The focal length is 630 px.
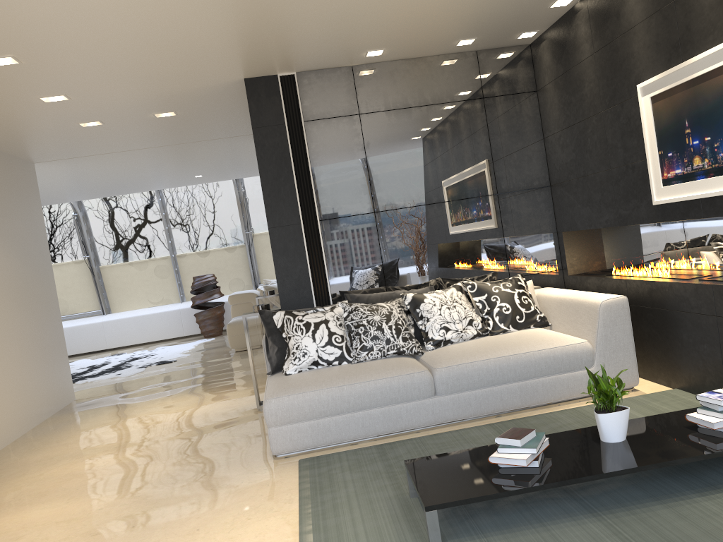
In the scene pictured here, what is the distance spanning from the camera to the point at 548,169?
574 centimetres

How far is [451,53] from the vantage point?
563cm

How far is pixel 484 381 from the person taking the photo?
4.28 meters

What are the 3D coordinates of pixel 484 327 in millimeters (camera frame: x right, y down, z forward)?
(986, 449, 5013)

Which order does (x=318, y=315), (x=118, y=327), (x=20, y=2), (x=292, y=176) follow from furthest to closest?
(x=118, y=327) → (x=292, y=176) → (x=318, y=315) → (x=20, y=2)

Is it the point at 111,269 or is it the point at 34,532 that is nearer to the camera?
the point at 34,532

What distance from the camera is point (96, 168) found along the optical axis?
8.44 m

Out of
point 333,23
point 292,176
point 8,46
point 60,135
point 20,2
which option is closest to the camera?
point 20,2

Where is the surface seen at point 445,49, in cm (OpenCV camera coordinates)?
(74, -194, 549)

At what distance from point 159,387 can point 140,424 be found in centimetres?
182

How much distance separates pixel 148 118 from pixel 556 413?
4.71m

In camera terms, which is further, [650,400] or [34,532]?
[650,400]

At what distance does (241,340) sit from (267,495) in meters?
6.16

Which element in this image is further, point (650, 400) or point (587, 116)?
point (587, 116)

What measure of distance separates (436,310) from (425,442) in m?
1.21

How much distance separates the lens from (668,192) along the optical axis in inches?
158

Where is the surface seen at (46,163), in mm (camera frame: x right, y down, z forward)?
(-3841, -1312, 7628)

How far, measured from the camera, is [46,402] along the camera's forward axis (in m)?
6.79

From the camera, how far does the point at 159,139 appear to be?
728cm

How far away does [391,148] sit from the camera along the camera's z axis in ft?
18.3

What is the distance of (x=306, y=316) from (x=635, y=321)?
248 cm

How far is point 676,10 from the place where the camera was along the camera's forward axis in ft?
12.1

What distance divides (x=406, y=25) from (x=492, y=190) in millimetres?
1721
